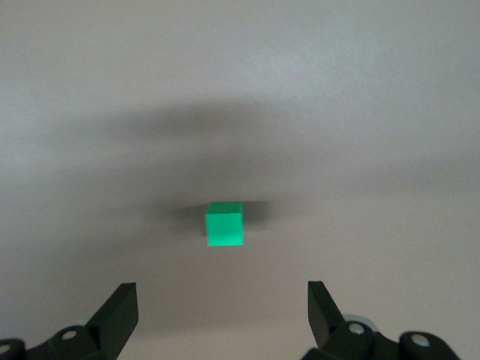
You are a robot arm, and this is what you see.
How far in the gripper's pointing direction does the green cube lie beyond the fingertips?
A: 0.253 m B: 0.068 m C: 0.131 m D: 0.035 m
C
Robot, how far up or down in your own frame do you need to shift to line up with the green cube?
0.008 m up.
